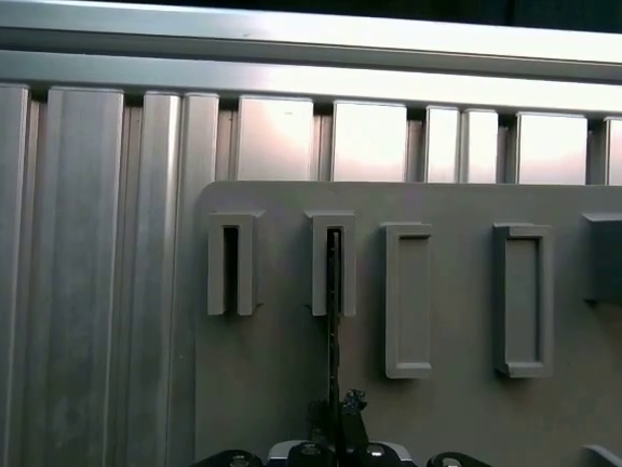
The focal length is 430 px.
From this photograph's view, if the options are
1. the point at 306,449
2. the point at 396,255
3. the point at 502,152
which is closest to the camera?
the point at 306,449

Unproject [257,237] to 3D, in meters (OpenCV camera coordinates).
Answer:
(-0.020, 0.001, 0.161)

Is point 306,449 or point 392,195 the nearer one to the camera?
point 306,449

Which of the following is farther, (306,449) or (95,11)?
(95,11)

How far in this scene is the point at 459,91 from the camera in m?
0.181

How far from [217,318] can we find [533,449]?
140 mm

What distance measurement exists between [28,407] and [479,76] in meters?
0.232

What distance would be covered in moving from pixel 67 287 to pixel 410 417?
149 mm

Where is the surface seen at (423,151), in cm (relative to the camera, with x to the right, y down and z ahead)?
(4.7, -3.4, 18.1)

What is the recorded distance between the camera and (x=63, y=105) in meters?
0.170

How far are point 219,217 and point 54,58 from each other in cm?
10.1

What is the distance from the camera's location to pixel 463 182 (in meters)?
0.182

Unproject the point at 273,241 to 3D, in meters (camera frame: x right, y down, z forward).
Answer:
(-0.015, 0.003, 0.170)

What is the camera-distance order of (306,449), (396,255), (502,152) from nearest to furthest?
(306,449) → (396,255) → (502,152)

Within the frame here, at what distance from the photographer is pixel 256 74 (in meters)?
0.175

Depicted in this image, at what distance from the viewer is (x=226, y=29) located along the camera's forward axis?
17.3cm

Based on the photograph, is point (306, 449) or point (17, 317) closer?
point (306, 449)

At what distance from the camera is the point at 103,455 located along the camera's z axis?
172 millimetres

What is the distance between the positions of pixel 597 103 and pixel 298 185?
13.4cm

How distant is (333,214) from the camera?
155 mm

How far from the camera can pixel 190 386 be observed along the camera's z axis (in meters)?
0.173

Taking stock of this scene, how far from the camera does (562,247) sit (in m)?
0.178

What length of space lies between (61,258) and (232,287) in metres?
0.076
